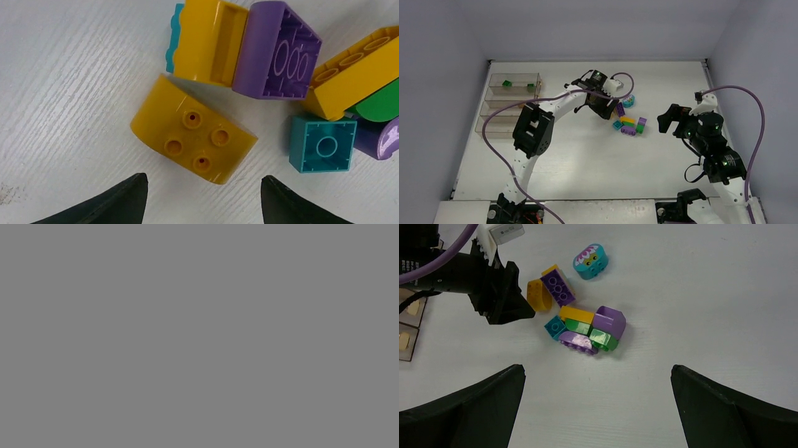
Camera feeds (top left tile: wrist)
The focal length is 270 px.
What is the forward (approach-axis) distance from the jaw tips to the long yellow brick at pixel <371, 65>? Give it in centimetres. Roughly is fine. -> 4 centimetres
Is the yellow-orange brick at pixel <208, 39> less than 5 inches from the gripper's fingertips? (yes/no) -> Yes
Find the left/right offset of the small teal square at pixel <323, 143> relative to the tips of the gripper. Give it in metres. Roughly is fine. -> 0.07 metres to the right
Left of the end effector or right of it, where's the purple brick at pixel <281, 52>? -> Right
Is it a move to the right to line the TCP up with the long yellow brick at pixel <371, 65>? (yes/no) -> Yes
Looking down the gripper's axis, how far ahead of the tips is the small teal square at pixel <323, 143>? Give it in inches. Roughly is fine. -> 1 inch
